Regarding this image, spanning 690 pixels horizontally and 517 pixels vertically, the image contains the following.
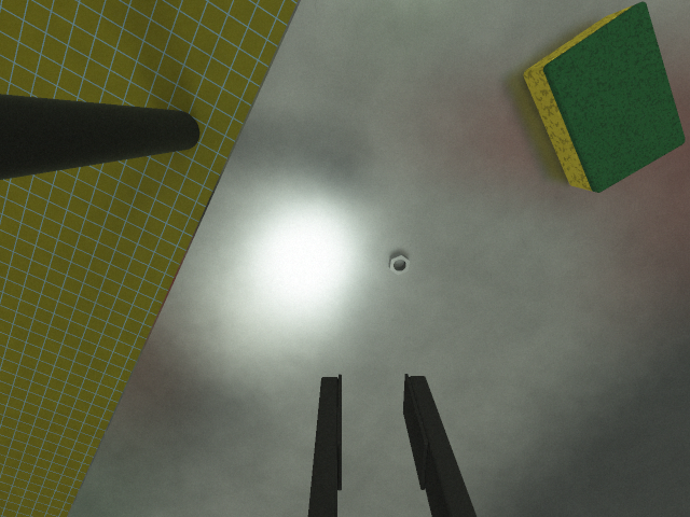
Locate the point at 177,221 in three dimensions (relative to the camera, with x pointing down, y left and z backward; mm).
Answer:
(-99, 446, -918)

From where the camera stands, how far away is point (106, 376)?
109.4 cm

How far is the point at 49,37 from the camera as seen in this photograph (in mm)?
763

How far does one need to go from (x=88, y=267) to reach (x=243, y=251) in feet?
2.995

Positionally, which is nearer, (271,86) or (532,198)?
(271,86)

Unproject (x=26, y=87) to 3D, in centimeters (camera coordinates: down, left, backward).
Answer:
(-39.5, 73.6, -79.8)

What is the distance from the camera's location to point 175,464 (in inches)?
15.16

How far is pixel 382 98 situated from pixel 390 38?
0.127ft

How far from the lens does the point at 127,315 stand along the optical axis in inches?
40.02

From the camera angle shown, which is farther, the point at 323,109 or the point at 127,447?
the point at 127,447

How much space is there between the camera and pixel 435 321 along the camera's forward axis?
0.325 meters

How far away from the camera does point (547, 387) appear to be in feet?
1.168

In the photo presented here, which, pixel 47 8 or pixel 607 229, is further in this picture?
pixel 47 8

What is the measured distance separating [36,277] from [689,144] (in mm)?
1341

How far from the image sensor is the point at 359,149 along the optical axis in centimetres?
26.8

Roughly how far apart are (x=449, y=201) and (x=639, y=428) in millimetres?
347

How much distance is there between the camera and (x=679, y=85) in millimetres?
256
